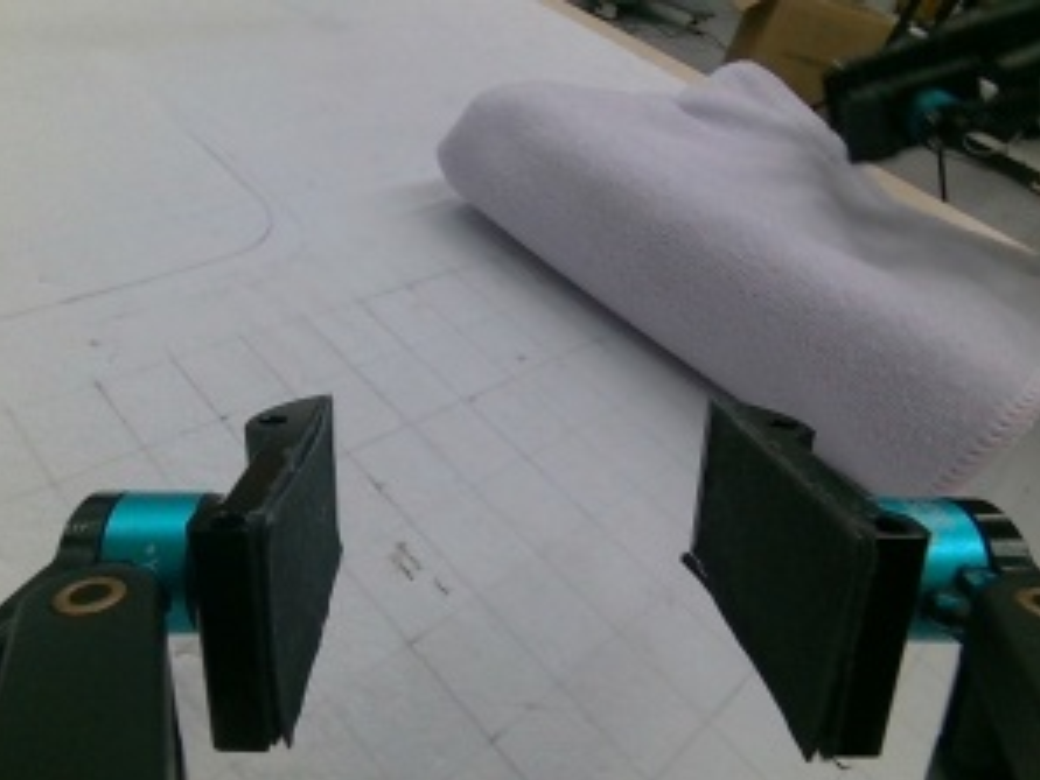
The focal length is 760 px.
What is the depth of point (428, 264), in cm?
24.9
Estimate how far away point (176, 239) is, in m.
0.228
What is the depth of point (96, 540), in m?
0.079
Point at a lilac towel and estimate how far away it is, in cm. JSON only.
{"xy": [880, 323], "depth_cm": 19.5}
